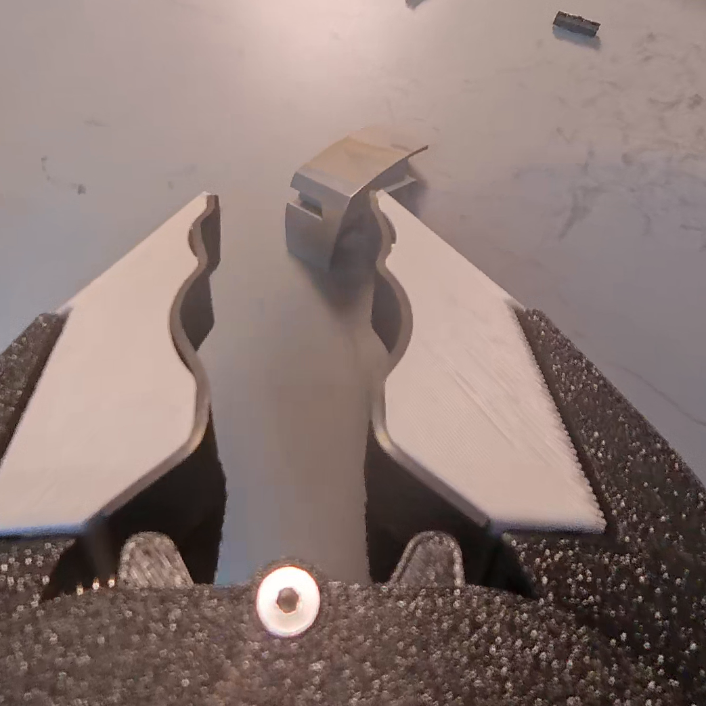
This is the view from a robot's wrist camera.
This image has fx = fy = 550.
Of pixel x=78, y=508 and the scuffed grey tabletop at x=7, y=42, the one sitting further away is the scuffed grey tabletop at x=7, y=42.
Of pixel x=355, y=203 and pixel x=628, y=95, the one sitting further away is pixel x=628, y=95.
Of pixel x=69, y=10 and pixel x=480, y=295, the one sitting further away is pixel x=69, y=10.
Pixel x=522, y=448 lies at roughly 3.0 inches from the camera.
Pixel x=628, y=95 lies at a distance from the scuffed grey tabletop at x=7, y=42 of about 9.5 inches.
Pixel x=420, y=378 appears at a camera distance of 3.4 inches.
